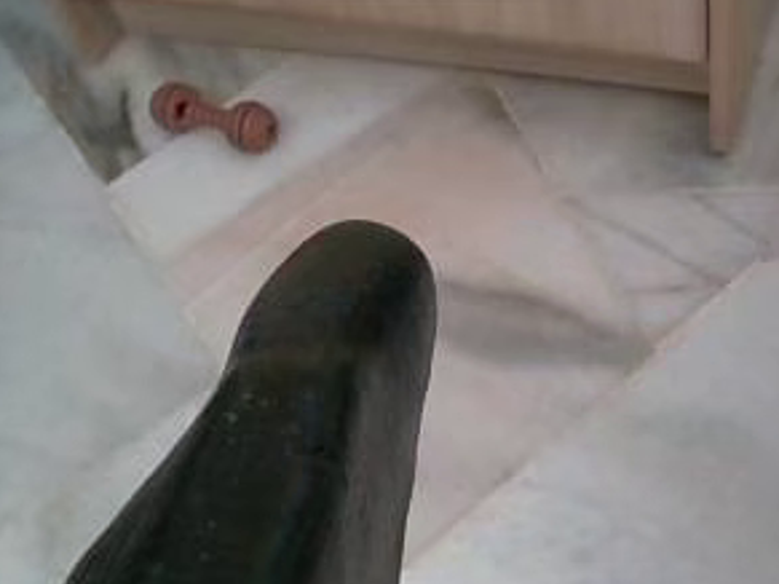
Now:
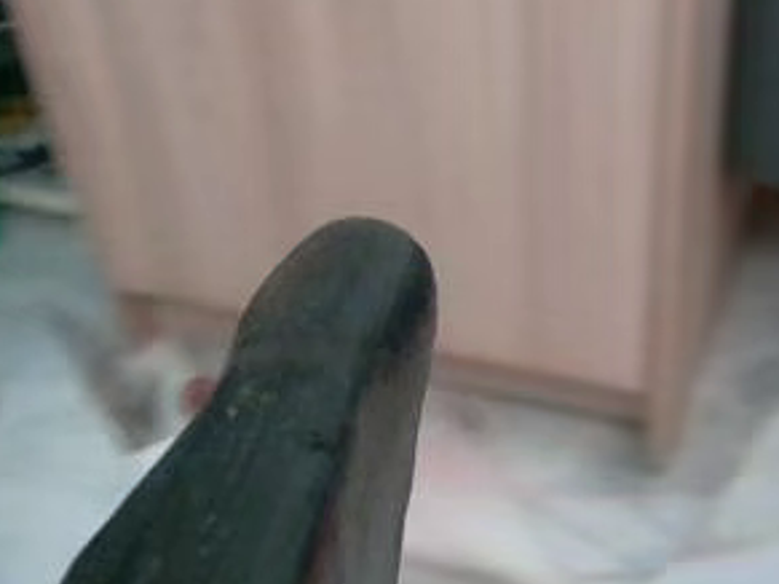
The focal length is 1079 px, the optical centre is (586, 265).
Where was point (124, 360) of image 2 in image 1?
[87, 72]
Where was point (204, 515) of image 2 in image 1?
on the gripper
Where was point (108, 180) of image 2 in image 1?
out of view
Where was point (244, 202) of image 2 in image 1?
out of view
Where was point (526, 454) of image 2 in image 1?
[563, 144]
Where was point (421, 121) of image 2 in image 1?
out of view
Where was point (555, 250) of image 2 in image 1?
out of view
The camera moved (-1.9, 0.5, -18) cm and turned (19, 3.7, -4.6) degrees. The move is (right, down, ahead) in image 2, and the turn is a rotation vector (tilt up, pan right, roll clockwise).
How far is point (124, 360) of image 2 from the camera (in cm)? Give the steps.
Match in image 1: (87, 72)
Lens distortion: small
Corrected for the turn = (87, 72) rotated by (-19, -3.7, 4.6) degrees = (8, 389)
Parallax in x = 8 − 124 = -116 px
Pixels from centre = 8 − 586 = -578 px
Depth = (focal length × move right − pixels from centre × move ahead) ÷ parallax = (1079 × (-1.9) − (-578) × (-18)) ÷ (-116) = (-2050.1 − 10404) ÷ (-116) = -12454.1 ÷ (-116) = 107.4 cm
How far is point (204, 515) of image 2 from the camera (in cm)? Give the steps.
Match in image 1: it moves with the camera, so can't triangulate
Estimated depth ≈ 6.1 cm
